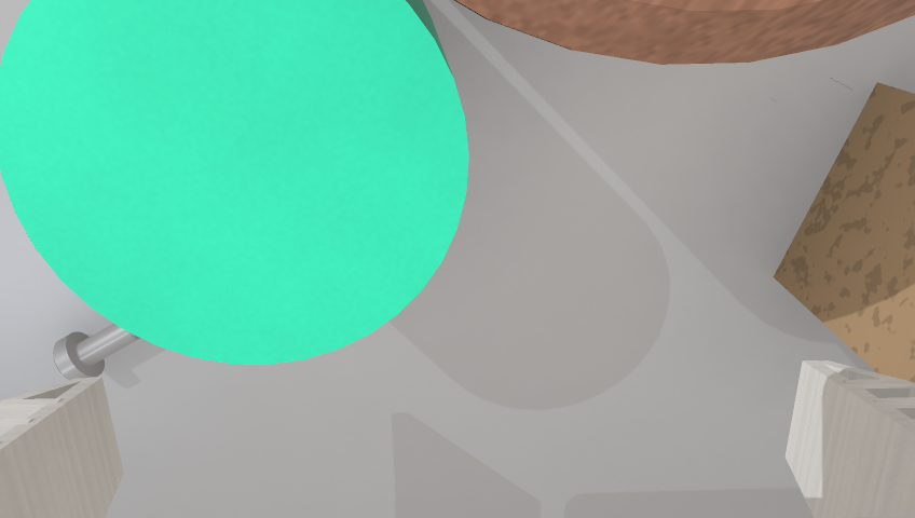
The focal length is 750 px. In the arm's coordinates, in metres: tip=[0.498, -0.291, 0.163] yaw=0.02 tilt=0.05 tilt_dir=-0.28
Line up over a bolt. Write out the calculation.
Bolt: pixel (89, 351)
Going straight down, the gripper lands at: (436, 256)
Error right in the picture: about -0.078 m
Error up in the picture: about -0.015 m
Picture right, in the arm's axes = (cos(yaw), sin(yaw)) = (cos(0.02), sin(0.02)) = (1.000, 0.020)
Picture up, in the arm's axes = (-sin(yaw), cos(yaw)) = (-0.020, 1.000)
Move = error right * picture right + error up * picture up = -0.078 * (1.000, 0.020) + (-0.015) * (-0.020, 1.000) = (-0.078, -0.017) m
Goal = tip + move = (0.498, -0.291) + (-0.078, -0.017) = (0.420, -0.308) m
Distance to move = sqrt((-0.078)^2 + (-0.017)^2) = 0.080 m
Already lined up (within 0.02 m)? 0.080 >= 0.02, so no
